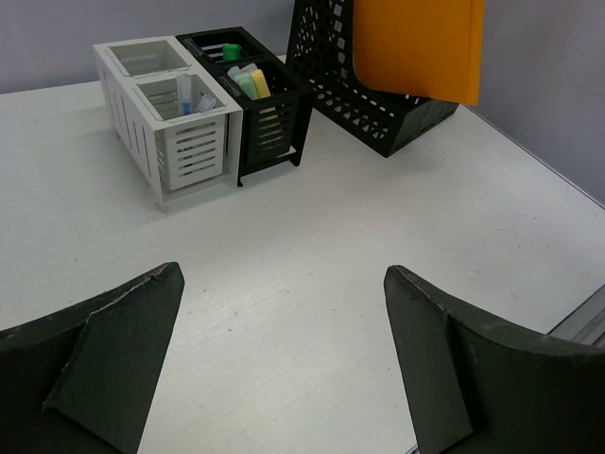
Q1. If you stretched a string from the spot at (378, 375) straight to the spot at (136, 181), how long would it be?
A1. Just about 39.3cm.

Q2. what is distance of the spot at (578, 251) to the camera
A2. Estimated at 56.1cm.

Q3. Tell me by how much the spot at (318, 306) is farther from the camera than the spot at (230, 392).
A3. I'd say 7.3cm.

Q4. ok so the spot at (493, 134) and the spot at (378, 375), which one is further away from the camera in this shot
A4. I'd go with the spot at (493, 134).

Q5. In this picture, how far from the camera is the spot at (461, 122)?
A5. It's roughly 74.2cm from the lens.

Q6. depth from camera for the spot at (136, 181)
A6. Maybe 50.4cm.

